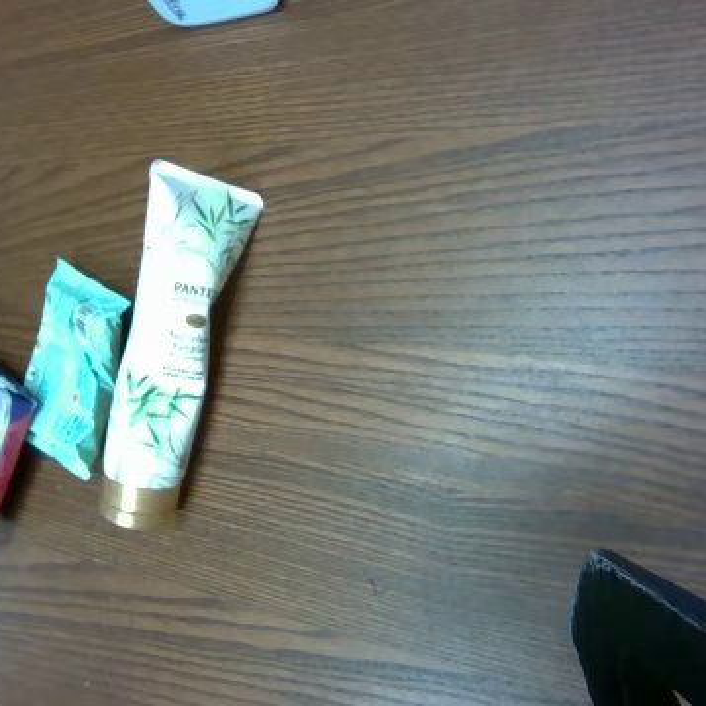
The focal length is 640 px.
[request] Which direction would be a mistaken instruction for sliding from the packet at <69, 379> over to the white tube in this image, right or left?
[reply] left
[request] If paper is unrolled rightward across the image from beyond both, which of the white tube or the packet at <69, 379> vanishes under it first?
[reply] the packet
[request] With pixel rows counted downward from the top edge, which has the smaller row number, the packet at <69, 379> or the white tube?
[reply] the white tube
